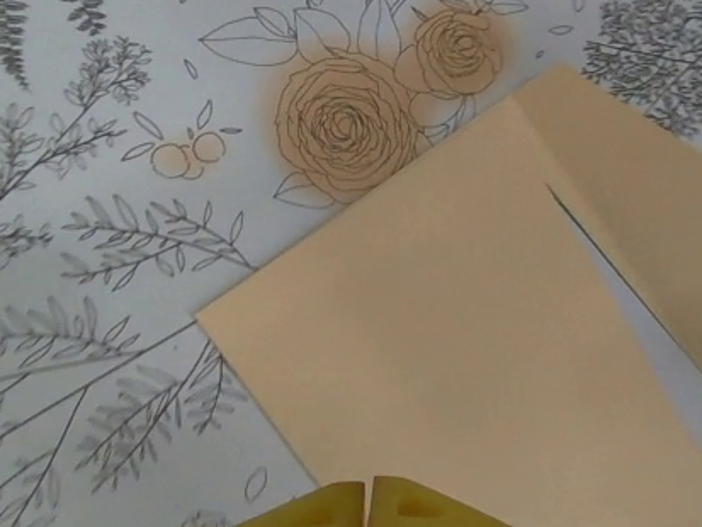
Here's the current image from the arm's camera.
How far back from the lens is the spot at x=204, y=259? approximately 17 cm
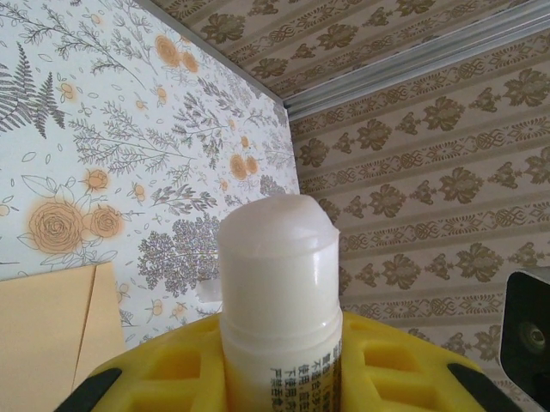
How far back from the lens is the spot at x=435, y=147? approximately 64 cm
